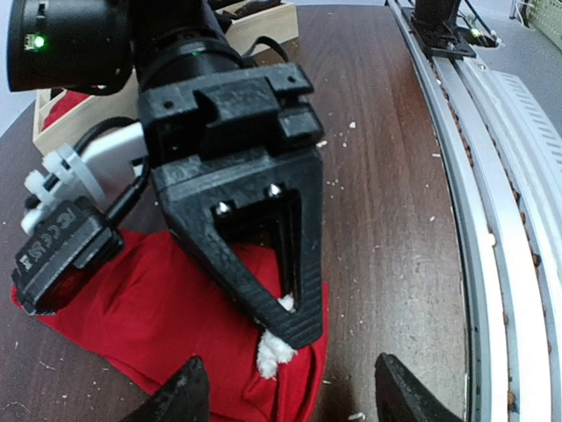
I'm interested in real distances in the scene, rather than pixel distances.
1. How far is the point at x=122, y=45 located from the point at x=443, y=291? Roughly is fine. Reply in plain English.
A string stretched from the point at x=122, y=45 to the point at x=443, y=291 would measure 20 cm.
2. How far from the camera would you say the point at x=147, y=97 is? Roughly is fine. Reply in plain English.
Judging by eye, the point at x=147, y=97 is 8 cm from the camera.
3. Is the point at x=443, y=291 nearer to the camera than the point at x=434, y=117, or the other way round? Reply in plain English.
For the point at x=434, y=117 versus the point at x=443, y=291, closer to the camera is the point at x=443, y=291.
